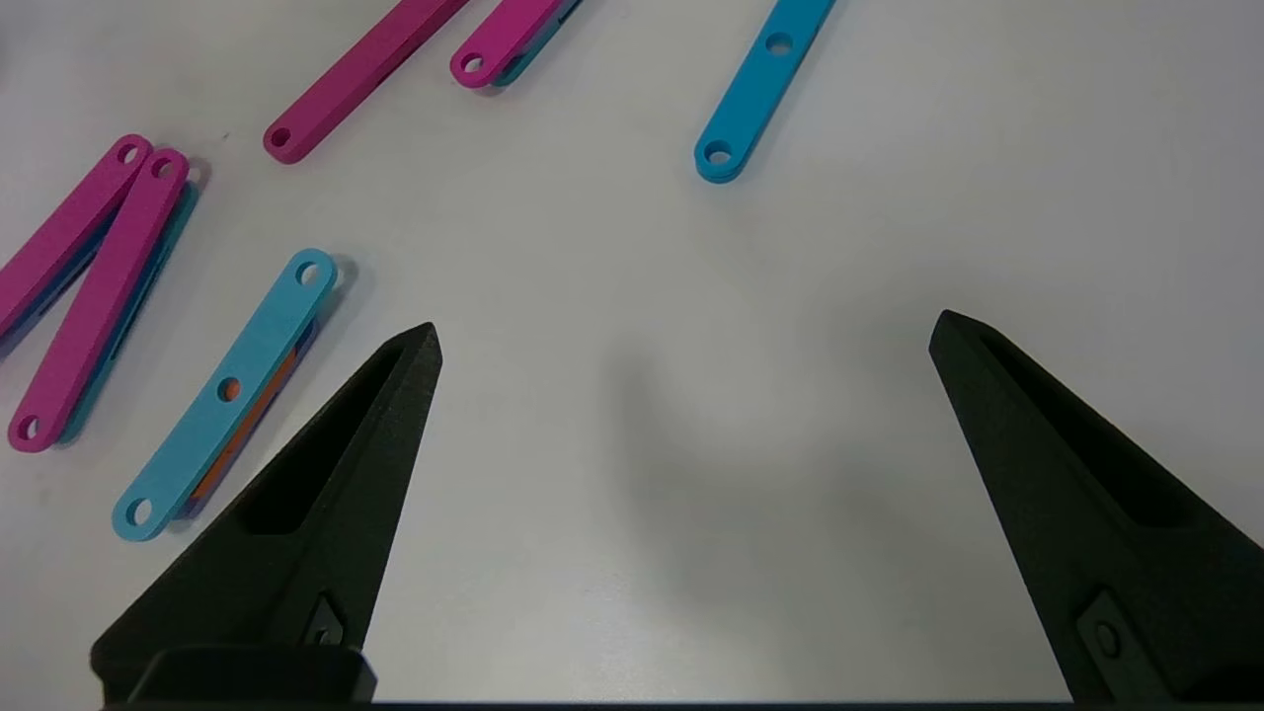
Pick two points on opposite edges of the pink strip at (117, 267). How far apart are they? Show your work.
Physical span ≈ 12.8 cm
Endpoints: (24, 450), (177, 151)
Span in the image = √((177 - 24)² + (450 - 151)²) = 336 px
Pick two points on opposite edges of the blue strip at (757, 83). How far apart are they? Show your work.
Physical span ≈ 1.9 cm
Endpoints: (737, 72), (781, 96)
Span in the image = √((781 - 737)² + (96 - 72)²) = 50 px
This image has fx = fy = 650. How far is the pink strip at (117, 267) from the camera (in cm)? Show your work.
Depth = focal length · physical span / span in the image = 650 · 12.8 / 336 = 24.8 cm
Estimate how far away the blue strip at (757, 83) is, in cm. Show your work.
Depth = focal length · physical span / span in the image = 650 · 1.9 / 50 = 24.7 cm
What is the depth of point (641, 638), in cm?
19.3
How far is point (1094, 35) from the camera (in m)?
0.224
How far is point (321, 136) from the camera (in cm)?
26.6
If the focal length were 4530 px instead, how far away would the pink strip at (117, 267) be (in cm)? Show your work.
Depth = focal length · physical span / span in the image = 4530 · 12.8 / 336 = 172.6 cm
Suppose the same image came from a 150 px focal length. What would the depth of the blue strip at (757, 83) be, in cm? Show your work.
Depth = focal length · physical span / span in the image = 150 · 1.9 / 50 = 5.7 cm
